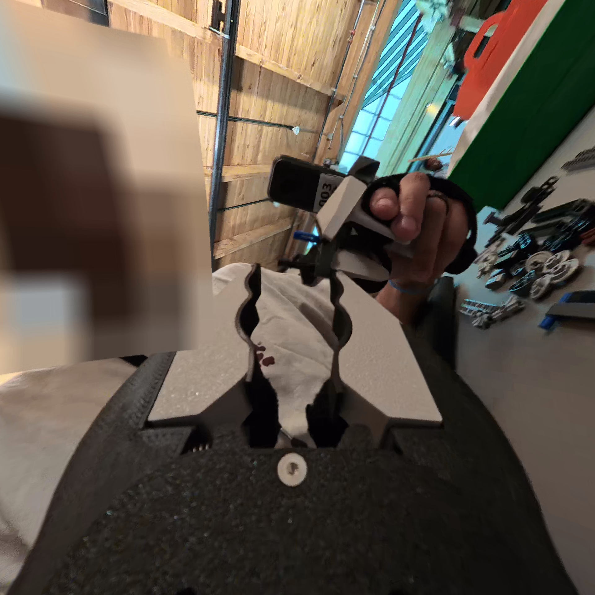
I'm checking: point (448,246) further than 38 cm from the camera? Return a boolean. False
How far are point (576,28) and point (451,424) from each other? 51.3 cm.
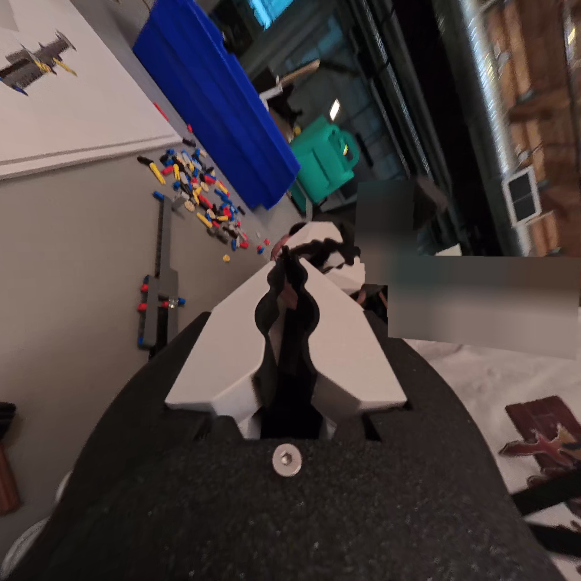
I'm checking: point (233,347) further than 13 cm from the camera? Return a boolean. False
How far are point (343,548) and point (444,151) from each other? 576.3 cm.
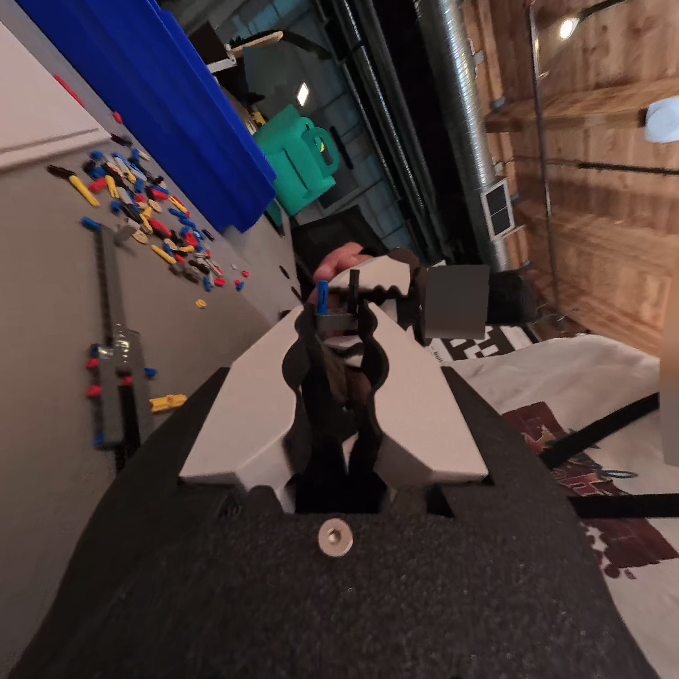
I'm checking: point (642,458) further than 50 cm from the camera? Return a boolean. False
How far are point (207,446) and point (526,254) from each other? 582.8 cm.
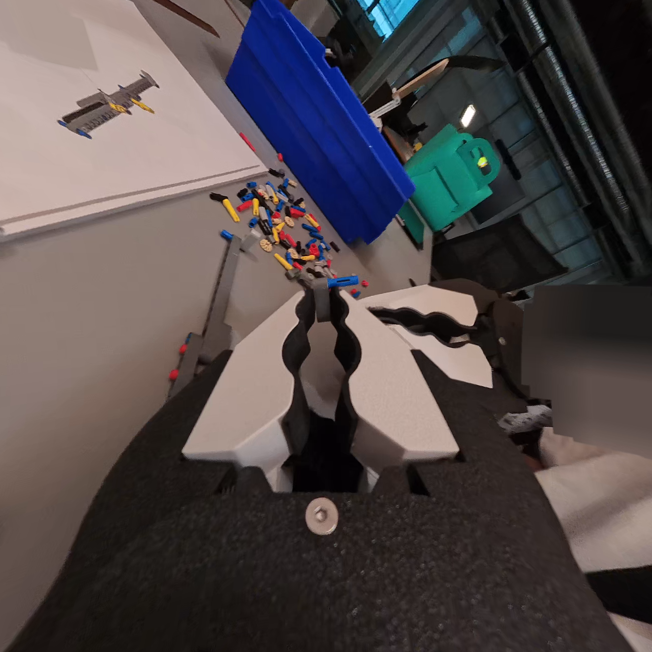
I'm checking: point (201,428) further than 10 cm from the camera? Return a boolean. False
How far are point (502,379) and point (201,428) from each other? 17.8 cm.
